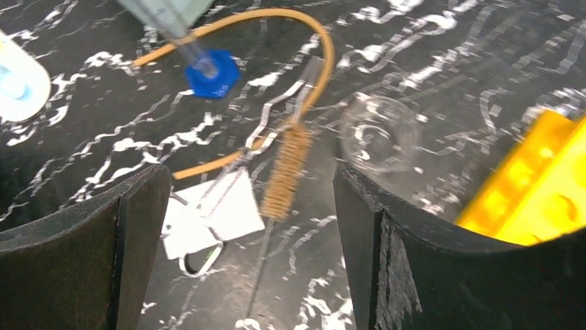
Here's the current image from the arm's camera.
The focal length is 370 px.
Input: In screen terms, is the white card near column 237, row 220 up or down from the amber rubber tube near column 266, row 13?
(A) down (B) up
Output: (A) down
Input: Determine whether the gripper fingers lie to the left or right of the white card near column 237, row 220 in image coordinates.
(A) right (B) left
Output: (A) right
